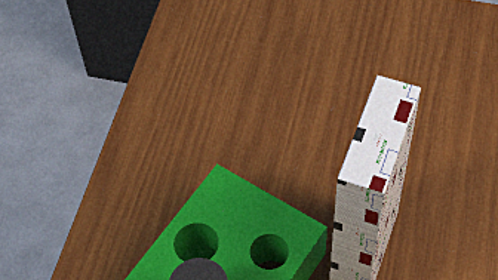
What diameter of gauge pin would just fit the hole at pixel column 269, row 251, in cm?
3.8
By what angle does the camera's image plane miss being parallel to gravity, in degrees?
57
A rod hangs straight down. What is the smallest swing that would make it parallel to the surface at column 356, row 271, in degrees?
0
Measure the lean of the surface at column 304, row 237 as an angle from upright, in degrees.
90
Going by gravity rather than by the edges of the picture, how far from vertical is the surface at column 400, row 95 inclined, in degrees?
90
